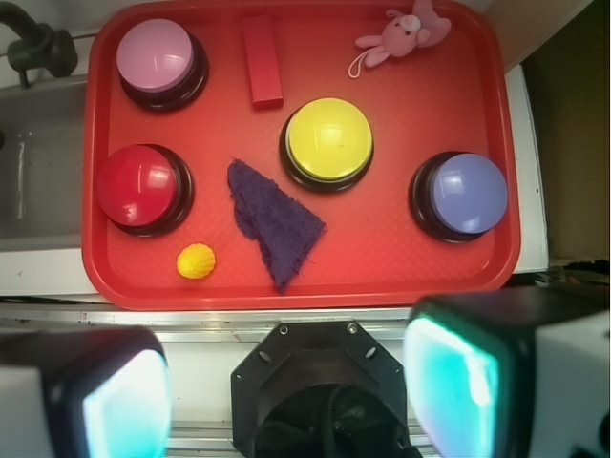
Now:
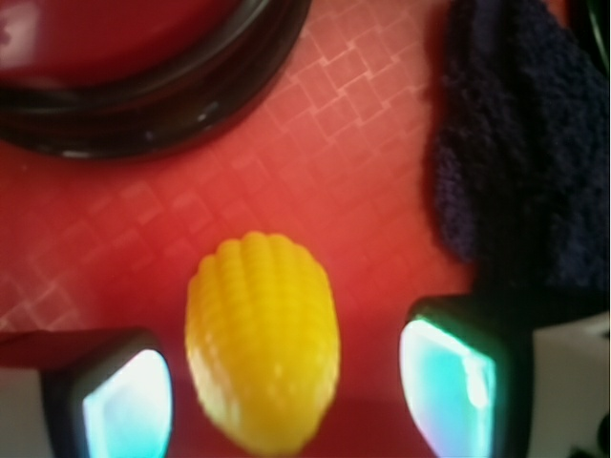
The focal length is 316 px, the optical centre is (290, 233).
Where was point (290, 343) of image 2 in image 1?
[189, 255]
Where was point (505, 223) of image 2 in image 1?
[253, 226]
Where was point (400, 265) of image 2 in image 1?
[236, 244]
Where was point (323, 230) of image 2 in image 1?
[212, 240]
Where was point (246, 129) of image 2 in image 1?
[187, 220]
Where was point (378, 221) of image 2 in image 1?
[226, 234]
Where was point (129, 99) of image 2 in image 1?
[159, 223]
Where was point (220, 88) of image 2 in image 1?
[176, 215]
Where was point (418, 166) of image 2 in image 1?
[233, 217]
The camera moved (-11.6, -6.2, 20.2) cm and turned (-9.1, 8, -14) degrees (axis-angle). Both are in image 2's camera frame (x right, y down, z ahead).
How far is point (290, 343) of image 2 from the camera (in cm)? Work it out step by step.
Same point in image 1: (189, 255)
Lens distortion: small
Without the rotation = (189, 255) rotated by (9.1, -8, 14) degrees = (141, 172)
Disparity in y = 172 - 343 = -171 px
Pixels from centre = 172 - 233 = -61 px
Depth = (focal length * move down - pixels from centre * move ahead) / disparity = (316 * (-6.2) - (-61) * 20.2) / (-171) = (-1959.2 - (-1232.2)) / (-171) = -727 / (-171) = 4.3 cm
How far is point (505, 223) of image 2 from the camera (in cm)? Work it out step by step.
Same point in image 1: (253, 226)
Lens distortion: too large to triangulate
Depth by eye ≈ 7.3 cm
